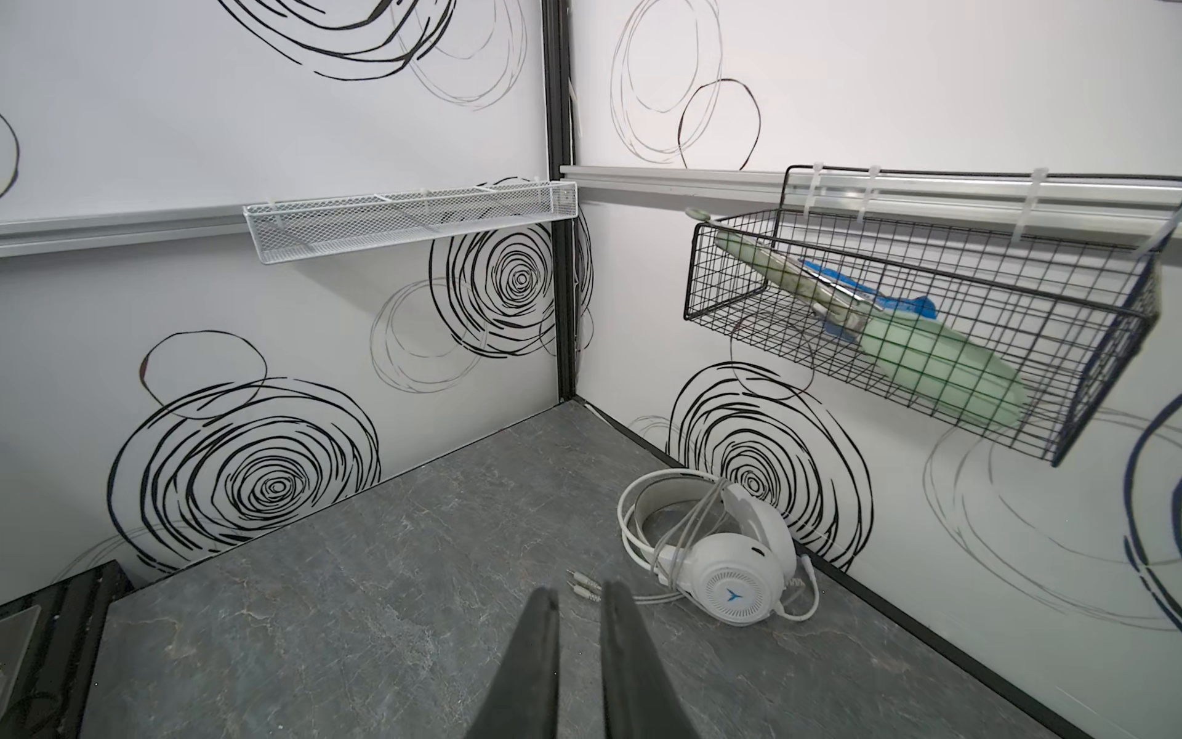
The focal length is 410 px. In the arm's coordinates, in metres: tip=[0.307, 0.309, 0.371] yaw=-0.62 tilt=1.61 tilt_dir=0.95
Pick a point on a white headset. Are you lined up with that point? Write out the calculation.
White headset: at (732, 573)
Where the gripper would land, going straight down: below the picture
Error right in the picture ≈ 0.163 m
Error up in the picture ≈ 0.240 m
Picture right, in the arm's axes = (cos(yaw), sin(yaw)) = (cos(-0.62), sin(-0.62)) = (0.814, -0.581)
Picture up, in the arm's axes = (-sin(yaw), cos(yaw)) = (0.581, 0.814)
Move = error right × picture right + error up × picture up = 0.163 × (0.814, -0.581) + 0.240 × (0.581, 0.814) = (0.272, 0.101) m
New position = tip + move = (0.307, 0.309) + (0.272, 0.101) = (0.579, 0.410) m
Distance to move = √(0.272² + 0.101²) = 0.290 m
Lined up (within 0.02 m)? 0.290 ≥ 0.02, so no
